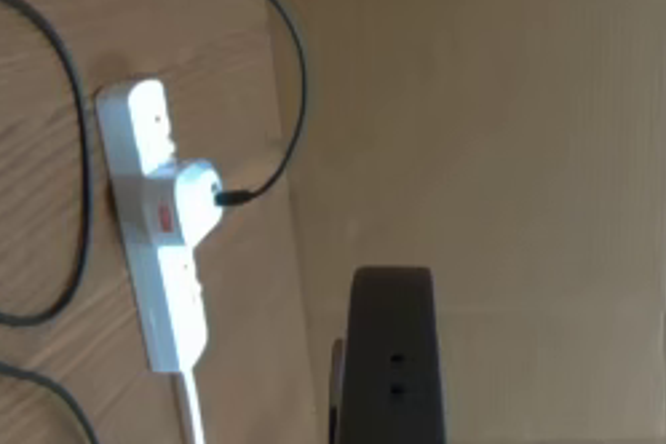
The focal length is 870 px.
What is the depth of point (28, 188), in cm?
48.0
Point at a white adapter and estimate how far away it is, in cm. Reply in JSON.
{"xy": [164, 188], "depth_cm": 56.3}
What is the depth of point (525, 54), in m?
0.906
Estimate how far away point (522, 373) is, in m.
1.045
